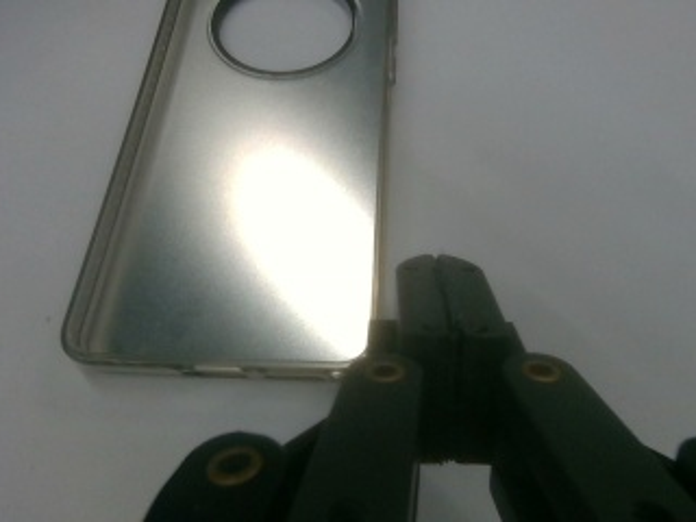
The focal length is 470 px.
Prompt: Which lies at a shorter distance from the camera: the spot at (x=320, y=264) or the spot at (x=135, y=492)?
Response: I'd say the spot at (x=135, y=492).

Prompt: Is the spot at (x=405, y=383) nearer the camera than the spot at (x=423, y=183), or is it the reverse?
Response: The spot at (x=405, y=383) is nearer.

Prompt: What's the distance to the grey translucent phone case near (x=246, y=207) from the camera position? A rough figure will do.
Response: The camera is 147 millimeters from the grey translucent phone case near (x=246, y=207).

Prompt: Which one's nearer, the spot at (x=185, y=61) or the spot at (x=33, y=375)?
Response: Looks like the spot at (x=33, y=375).

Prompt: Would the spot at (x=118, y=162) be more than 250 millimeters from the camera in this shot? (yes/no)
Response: No

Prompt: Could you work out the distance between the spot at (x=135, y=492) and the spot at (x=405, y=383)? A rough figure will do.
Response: About 86 millimeters, straight-line.

